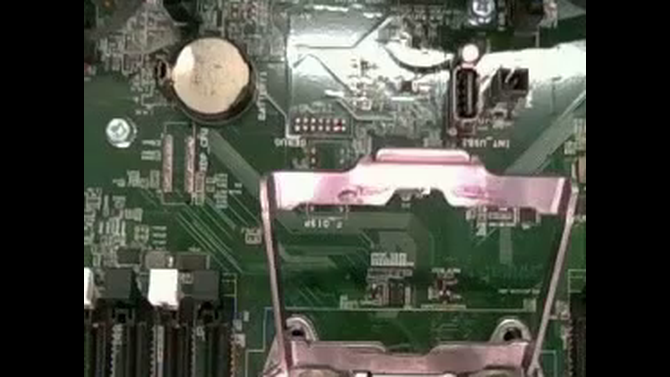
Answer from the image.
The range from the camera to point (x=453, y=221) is 18.5 cm.
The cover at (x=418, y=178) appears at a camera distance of 13.4 cm.
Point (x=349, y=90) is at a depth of 19.1 cm.
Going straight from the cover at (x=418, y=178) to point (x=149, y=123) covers 8.8 cm.
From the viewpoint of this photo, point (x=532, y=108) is 18.9 cm away.
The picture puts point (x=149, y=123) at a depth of 19.2 cm.
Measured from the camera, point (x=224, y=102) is 18.5 cm away.
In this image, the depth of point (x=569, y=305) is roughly 18.0 cm.
